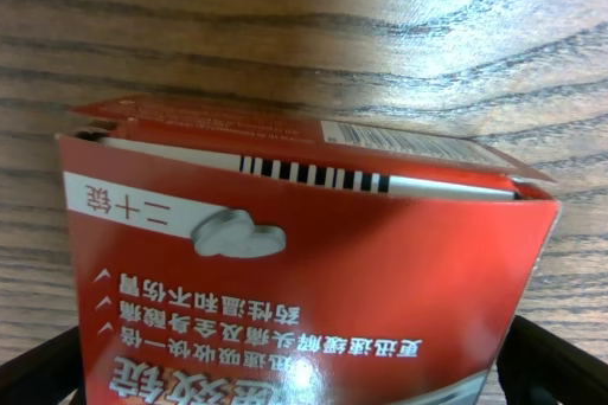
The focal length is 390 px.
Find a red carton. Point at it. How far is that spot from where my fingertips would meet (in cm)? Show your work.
Where the fingertips would meet: at (313, 329), depth ≈ 9.5 cm
Red carton: at (315, 288), depth ≈ 5.5 cm
Forward = object depth - fingertip depth = 5.5 - 9.5 = -4.0 cm
Right of the fingertips ≈ 0.1 cm
Down from the fingertips ≈ -2.0 cm
Distance = √(forward² + right² + down²) = √((-4.0)² + 0.1² + (-2.0)²) = 4.5 cm
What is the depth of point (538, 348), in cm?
7.8
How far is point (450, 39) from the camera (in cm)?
7.4
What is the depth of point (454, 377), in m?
0.064
